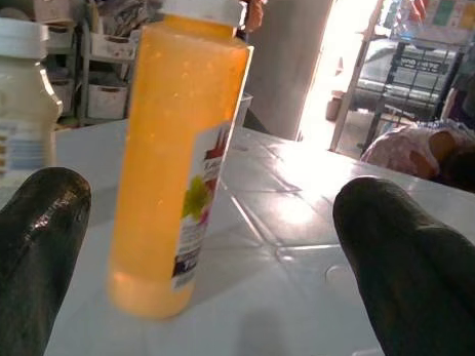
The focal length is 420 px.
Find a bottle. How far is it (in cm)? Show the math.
Pixel: (176, 148)
Endpoints: (126, 144), (222, 163)
Size in pixels = √((222 − 126)² + (163 − 144)²) = 98 px
True size ≈ 4.8 cm
Depth = focal length × true size ÷ size in pixels = 420 × 4.8 ÷ 98 = 20.6 cm
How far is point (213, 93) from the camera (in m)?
0.184
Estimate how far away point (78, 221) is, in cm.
8.9
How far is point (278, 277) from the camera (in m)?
0.292
